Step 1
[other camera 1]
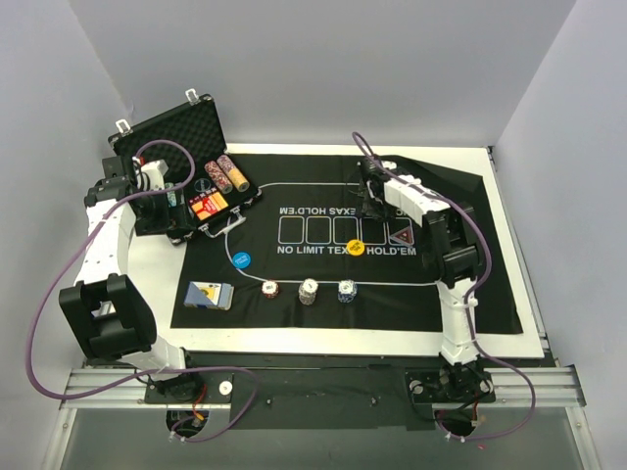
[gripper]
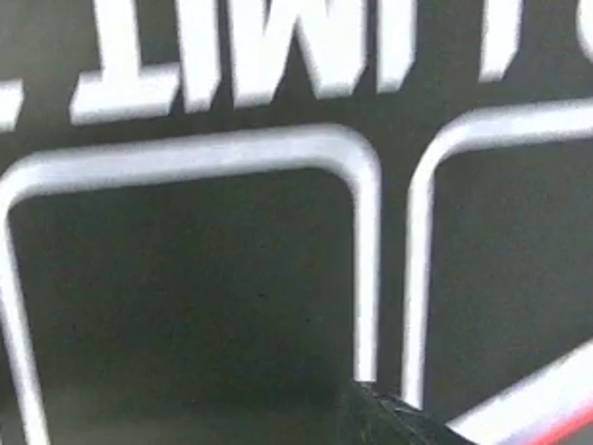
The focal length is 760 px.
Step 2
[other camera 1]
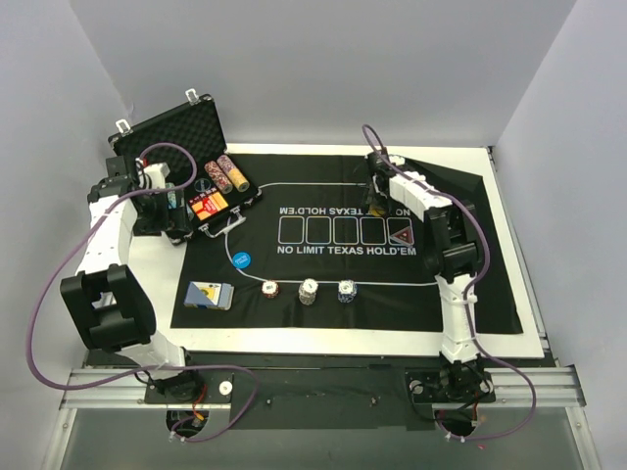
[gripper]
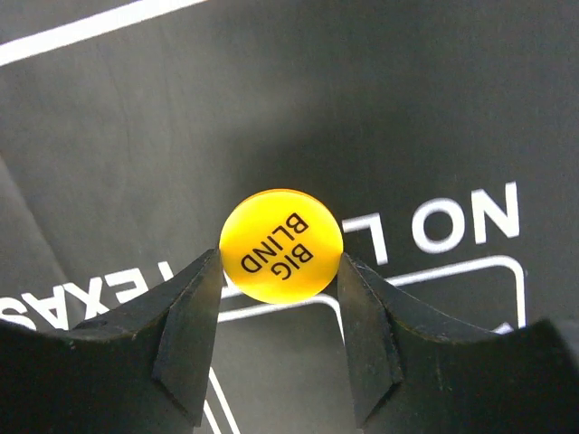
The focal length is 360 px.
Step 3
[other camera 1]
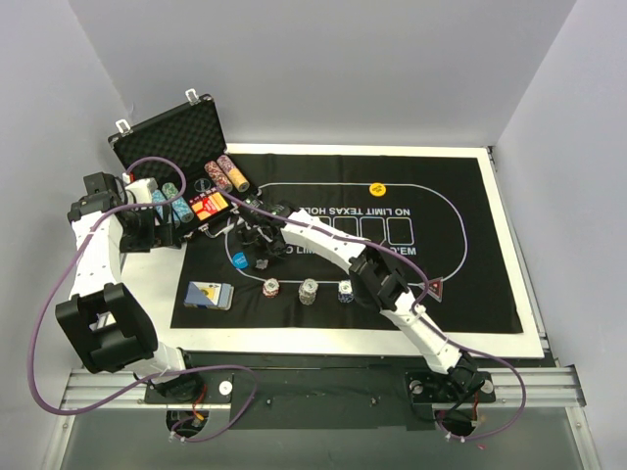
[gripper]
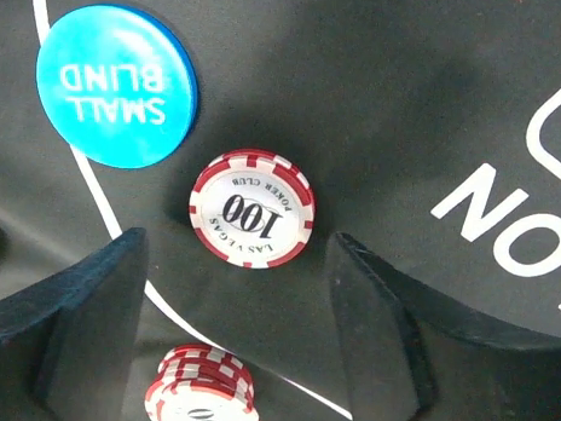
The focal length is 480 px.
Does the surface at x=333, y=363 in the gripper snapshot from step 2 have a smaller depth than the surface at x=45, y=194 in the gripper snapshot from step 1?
Nope.
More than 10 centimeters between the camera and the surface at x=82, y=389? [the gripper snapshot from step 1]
Yep.
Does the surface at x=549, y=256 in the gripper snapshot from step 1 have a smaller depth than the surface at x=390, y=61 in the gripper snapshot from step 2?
Nope.
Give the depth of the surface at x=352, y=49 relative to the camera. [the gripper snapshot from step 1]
14 centimeters.
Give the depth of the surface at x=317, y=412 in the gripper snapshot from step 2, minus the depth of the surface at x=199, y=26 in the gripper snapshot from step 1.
5 centimeters.
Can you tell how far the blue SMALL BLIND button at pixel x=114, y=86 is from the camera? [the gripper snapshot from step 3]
14 centimeters.
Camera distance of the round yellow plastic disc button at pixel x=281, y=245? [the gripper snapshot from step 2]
14 centimeters.
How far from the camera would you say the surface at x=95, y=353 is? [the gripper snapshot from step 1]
14 centimeters.
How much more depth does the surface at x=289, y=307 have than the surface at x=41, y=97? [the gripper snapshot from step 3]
3 centimeters.
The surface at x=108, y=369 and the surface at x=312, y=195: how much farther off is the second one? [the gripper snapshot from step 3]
4 centimeters.
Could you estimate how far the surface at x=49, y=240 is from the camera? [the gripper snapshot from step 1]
13 centimeters.
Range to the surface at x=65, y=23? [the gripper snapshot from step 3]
13 centimeters.
